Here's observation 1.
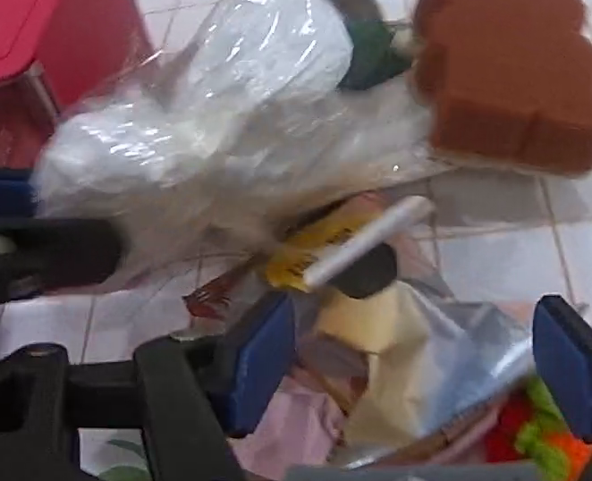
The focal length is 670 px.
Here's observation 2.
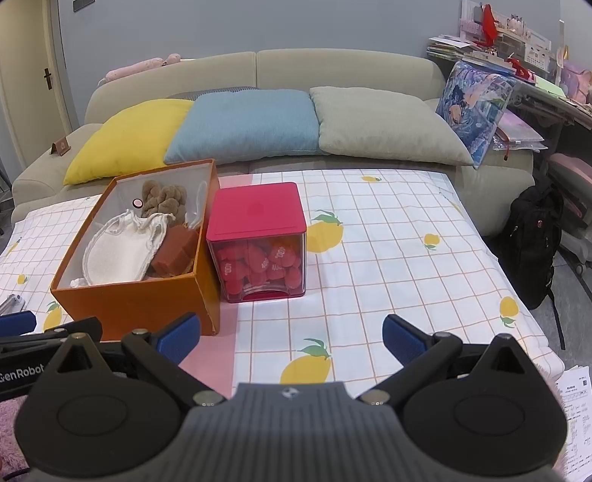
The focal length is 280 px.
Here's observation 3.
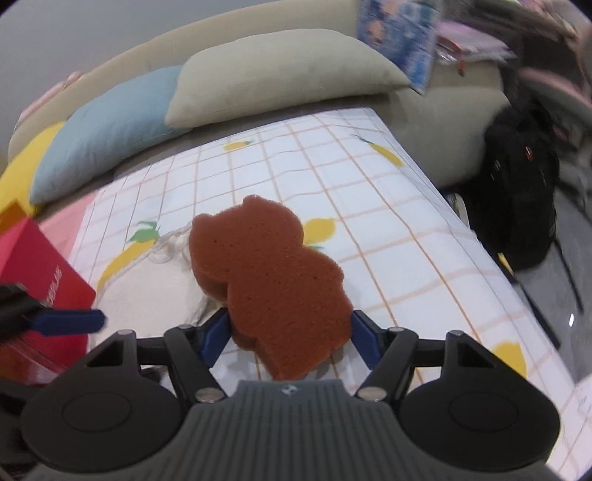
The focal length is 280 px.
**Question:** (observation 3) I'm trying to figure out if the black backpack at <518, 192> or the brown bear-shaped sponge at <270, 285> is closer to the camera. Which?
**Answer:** the brown bear-shaped sponge

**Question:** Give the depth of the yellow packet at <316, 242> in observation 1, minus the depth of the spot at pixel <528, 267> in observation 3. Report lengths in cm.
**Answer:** -39.4 cm

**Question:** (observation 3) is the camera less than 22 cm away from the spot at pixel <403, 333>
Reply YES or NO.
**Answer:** YES

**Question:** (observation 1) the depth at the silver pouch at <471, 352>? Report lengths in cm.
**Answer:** 17.4 cm

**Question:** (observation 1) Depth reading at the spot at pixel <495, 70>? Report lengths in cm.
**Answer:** 23.0 cm

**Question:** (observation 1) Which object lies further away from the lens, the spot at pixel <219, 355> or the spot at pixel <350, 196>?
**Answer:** the spot at pixel <350, 196>

